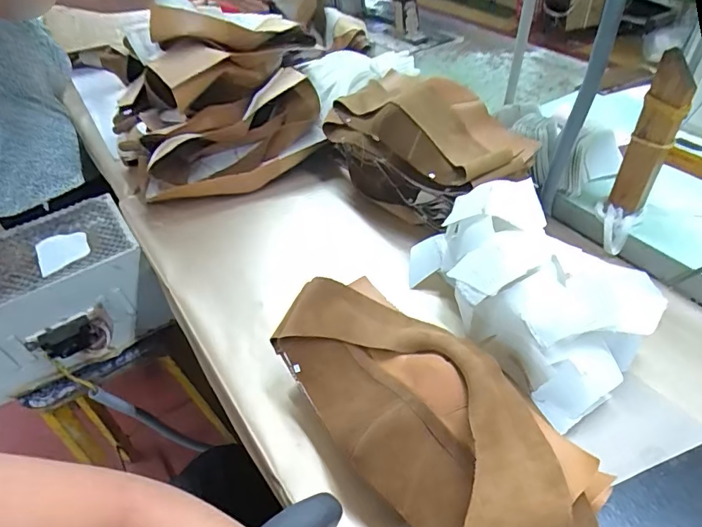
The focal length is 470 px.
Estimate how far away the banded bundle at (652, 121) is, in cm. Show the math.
Edge pixels: (682, 53), (616, 208)
Actual span ≈ 20.8 cm
Apparent span = √((682 - 616)² + (208 - 53)²) = 168 px
Depth = focal length × actual span / apparent span = 470 × 20.8 / 168 = 58.2 cm
